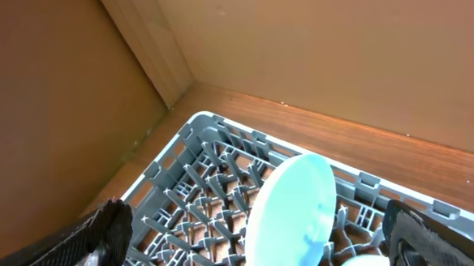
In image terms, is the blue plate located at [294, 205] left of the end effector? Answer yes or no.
no
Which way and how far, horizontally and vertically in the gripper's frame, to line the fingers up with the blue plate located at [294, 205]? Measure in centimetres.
Move the gripper 4.8 cm right and 18.0 cm down.
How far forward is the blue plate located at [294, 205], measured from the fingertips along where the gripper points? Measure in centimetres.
19.1 cm in the pointing direction.
